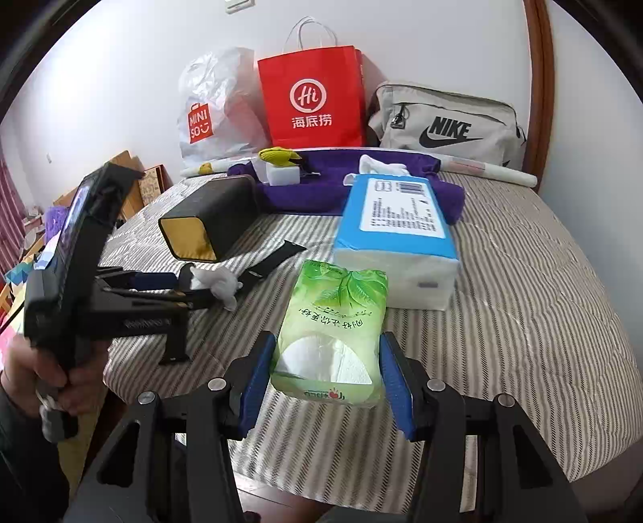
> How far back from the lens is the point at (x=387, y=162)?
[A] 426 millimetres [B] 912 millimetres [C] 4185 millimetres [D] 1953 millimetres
[A] 426 millimetres
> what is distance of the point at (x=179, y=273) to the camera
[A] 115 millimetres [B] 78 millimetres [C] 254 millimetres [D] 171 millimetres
[C] 254 millimetres
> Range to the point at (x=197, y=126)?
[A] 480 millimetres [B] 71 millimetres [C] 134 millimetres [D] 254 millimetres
[A] 480 millimetres
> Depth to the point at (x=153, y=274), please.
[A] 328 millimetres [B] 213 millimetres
[B] 213 millimetres
